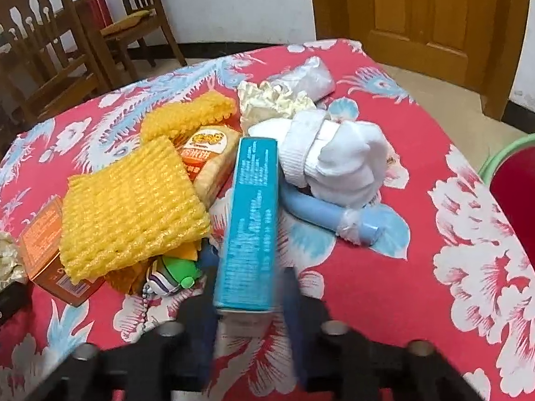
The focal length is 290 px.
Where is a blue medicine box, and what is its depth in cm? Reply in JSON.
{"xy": [247, 274], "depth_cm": 10.0}
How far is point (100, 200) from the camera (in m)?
0.139
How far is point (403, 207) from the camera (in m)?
0.160
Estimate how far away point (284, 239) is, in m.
0.163
